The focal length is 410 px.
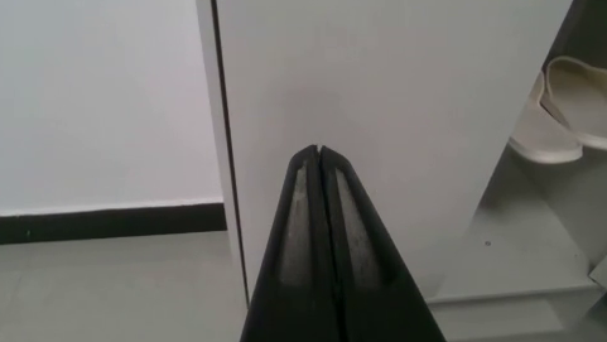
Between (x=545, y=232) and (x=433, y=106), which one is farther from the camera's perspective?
(x=545, y=232)

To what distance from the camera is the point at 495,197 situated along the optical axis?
26.74 inches

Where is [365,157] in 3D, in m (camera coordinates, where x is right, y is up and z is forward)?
(0.051, 0.012, 0.353)

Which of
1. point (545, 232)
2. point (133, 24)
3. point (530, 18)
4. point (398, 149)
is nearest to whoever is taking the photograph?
point (530, 18)

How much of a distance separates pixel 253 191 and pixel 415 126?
0.144 metres

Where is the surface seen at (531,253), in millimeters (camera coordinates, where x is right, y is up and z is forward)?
(328, -118, 609)

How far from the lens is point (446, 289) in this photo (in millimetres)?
563

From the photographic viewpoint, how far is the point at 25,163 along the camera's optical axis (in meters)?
0.641

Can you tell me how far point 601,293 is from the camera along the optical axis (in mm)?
588

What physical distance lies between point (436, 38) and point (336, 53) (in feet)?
0.228

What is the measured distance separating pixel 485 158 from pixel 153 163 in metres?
0.502

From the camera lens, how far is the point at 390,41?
285 millimetres

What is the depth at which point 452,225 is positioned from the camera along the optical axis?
1.433ft

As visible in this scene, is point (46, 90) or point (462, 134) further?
point (46, 90)

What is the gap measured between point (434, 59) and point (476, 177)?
0.142 m

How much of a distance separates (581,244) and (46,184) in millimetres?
834

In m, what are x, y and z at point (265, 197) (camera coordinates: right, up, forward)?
(-0.033, -0.023, 0.364)

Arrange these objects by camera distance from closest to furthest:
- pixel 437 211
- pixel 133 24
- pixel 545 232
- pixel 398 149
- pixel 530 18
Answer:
pixel 530 18
pixel 398 149
pixel 437 211
pixel 133 24
pixel 545 232

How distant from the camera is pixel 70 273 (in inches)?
27.63

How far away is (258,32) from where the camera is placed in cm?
26.4

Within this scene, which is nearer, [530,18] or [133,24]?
[530,18]

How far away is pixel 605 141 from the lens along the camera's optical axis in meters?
0.434

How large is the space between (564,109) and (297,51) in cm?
35.7
